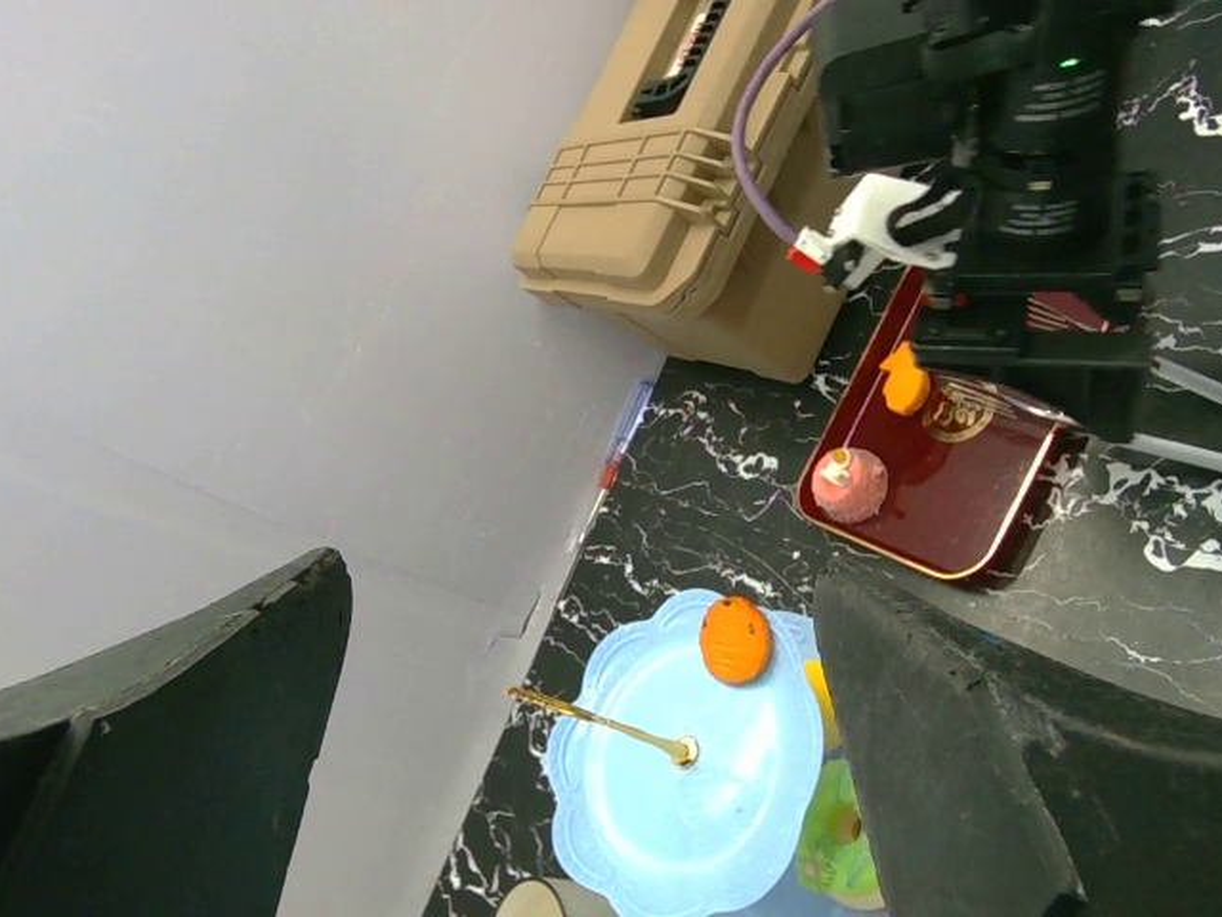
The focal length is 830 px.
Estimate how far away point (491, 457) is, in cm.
81.0
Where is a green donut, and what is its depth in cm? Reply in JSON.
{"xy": [835, 864], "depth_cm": 39.3}
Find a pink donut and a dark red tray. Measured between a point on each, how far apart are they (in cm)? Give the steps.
Pink donut: at (852, 476), depth: about 58.7 cm
Dark red tray: at (963, 453), depth: about 57.0 cm
Offset across the image: about 7.4 cm
Depth offset = 58.7 - 57.0 = 1.7 cm
Straight-line distance = sqrt(offset across the image^2 + depth offset^2) = sqrt(7.4^2 + 1.7^2) = 7.6 cm
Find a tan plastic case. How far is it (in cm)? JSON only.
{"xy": [650, 247], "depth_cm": 57.7}
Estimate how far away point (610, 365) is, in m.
0.858
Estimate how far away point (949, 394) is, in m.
0.594
